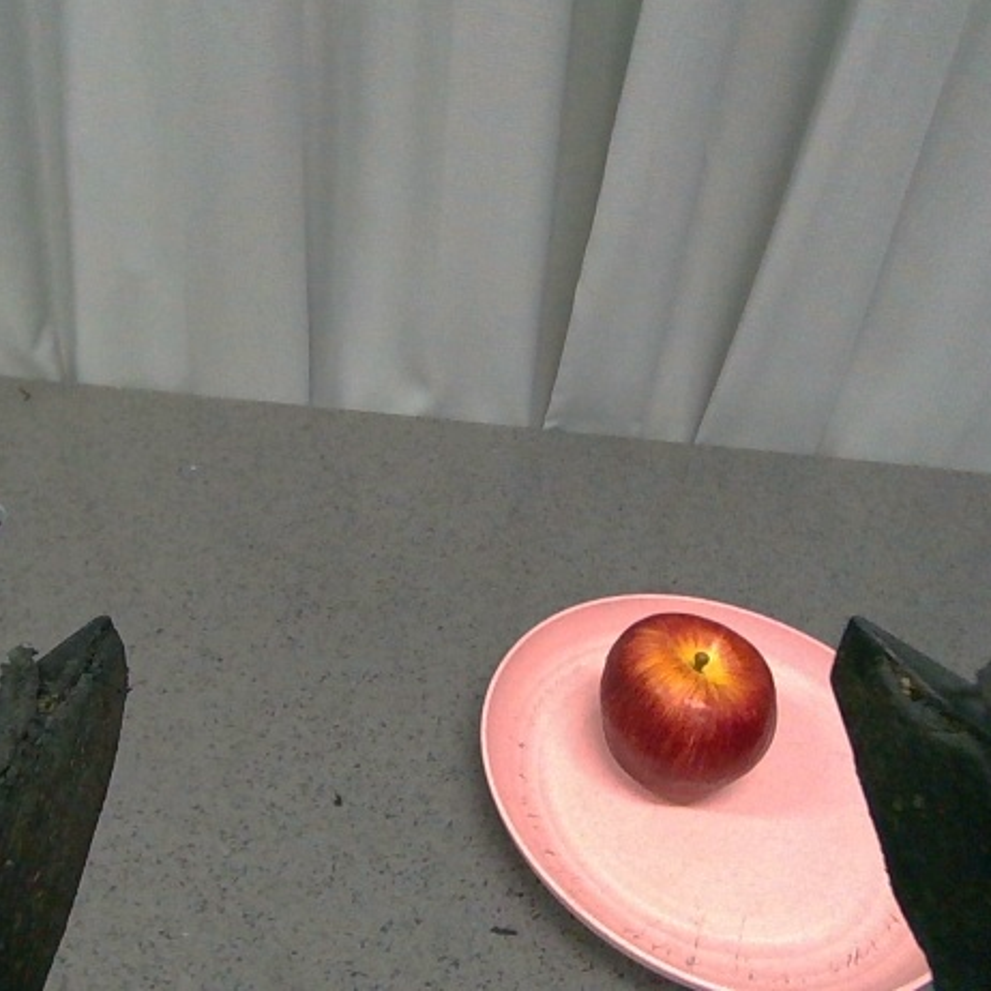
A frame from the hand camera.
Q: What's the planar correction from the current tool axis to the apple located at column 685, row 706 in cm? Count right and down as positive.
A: 11.8, 20.2
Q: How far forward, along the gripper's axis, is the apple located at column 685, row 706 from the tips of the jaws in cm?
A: 19.6
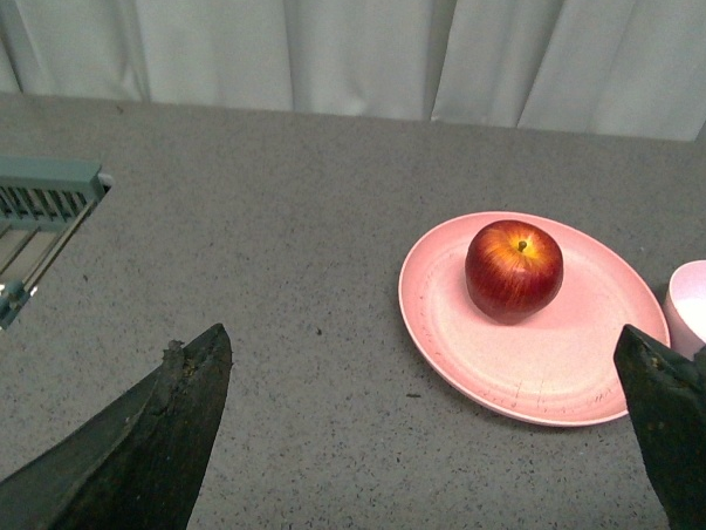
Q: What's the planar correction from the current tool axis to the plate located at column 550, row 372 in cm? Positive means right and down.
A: 13.3, 20.2
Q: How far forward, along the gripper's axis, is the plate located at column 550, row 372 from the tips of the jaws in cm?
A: 19.9
